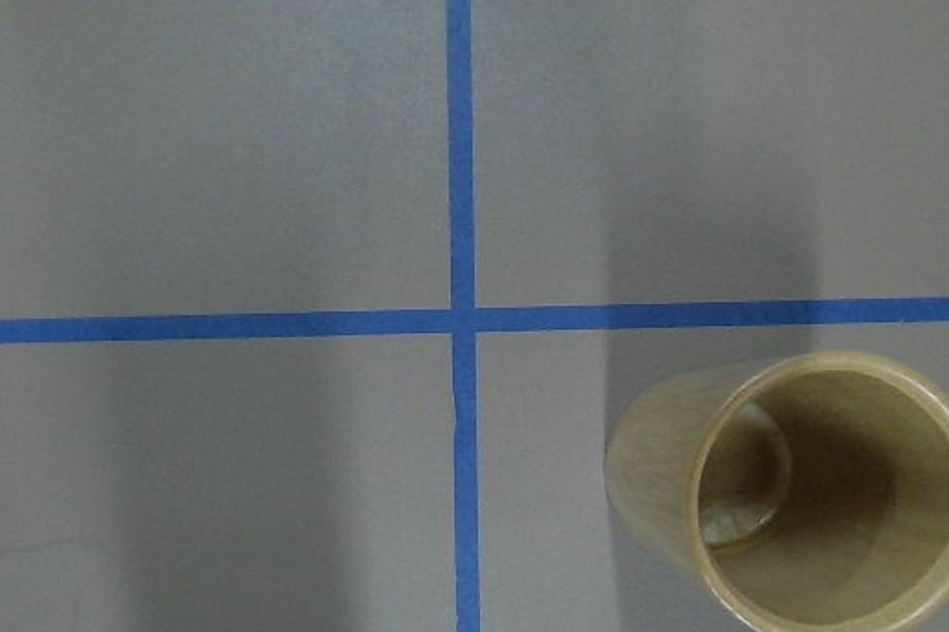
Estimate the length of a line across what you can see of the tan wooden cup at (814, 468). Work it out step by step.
True size ~ 8.2 cm
Edges: (714, 595), (898, 364)
Size in the image = sqrt((898 - 714)**2 + (595 - 364)**2) = 295 px
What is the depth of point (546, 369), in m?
0.35
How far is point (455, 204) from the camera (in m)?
0.35
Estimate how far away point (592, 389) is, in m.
0.35
